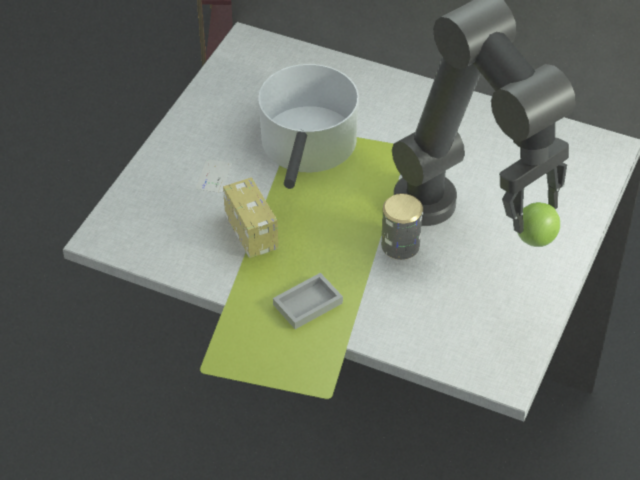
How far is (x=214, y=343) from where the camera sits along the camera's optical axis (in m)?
2.637

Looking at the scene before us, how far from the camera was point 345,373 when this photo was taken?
367.0 cm

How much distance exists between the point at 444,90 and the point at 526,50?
46.8 centimetres

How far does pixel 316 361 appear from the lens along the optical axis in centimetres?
260.9

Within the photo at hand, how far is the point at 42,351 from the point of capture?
3.719 meters

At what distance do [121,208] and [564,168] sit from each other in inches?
34.53

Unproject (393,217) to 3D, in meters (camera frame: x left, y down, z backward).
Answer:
(-0.135, -0.041, -2.695)

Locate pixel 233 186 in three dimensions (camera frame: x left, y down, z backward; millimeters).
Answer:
(165, -102, -2792)

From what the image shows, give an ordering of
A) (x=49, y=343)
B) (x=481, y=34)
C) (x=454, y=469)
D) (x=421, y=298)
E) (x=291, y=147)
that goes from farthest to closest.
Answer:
1. (x=49, y=343)
2. (x=454, y=469)
3. (x=291, y=147)
4. (x=421, y=298)
5. (x=481, y=34)

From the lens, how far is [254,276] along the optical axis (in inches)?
108.05

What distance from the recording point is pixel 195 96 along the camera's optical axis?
3083 mm

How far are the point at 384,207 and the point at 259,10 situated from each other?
69.9 centimetres

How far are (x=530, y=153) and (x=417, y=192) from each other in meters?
0.390

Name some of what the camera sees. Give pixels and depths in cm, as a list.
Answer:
- tray (307, 300): 270.1 cm
- can (401, 226): 269.9 cm

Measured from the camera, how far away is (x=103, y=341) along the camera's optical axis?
3.741 metres

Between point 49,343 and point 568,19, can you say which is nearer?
point 568,19

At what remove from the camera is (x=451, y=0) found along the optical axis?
294.8cm

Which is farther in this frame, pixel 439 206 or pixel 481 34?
pixel 439 206
